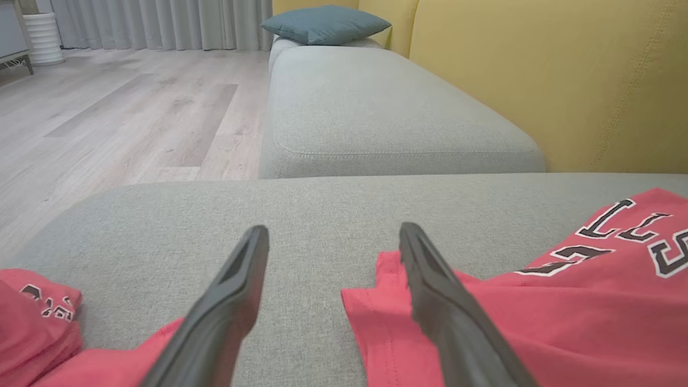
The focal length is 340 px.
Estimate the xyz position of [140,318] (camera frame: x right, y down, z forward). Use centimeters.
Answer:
(-14.8, 9.0, 23.4)

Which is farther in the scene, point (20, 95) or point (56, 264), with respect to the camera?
point (20, 95)

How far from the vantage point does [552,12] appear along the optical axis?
72.4 centimetres

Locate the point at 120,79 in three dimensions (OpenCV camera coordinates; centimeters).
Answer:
(-153.4, -78.6, 225.7)

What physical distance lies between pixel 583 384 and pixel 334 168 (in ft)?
1.547

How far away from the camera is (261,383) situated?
0.198 meters

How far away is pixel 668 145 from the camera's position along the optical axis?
0.615 metres

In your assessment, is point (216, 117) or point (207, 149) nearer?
point (207, 149)

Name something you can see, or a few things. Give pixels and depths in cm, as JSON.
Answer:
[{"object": "yellow backrest", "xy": [581, 59], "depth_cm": 65.1}, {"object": "blue pillow", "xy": [325, 23], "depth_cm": 157.7}]

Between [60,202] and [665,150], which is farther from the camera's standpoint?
[60,202]

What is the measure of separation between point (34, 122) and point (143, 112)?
48.2 centimetres

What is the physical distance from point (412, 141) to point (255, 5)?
3.316 m

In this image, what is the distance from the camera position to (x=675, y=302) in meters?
0.191

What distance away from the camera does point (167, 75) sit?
2.402 meters

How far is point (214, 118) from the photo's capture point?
1.670 m

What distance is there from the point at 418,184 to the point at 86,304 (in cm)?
36.4

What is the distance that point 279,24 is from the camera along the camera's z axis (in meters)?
1.657

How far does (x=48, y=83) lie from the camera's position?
2.089 m
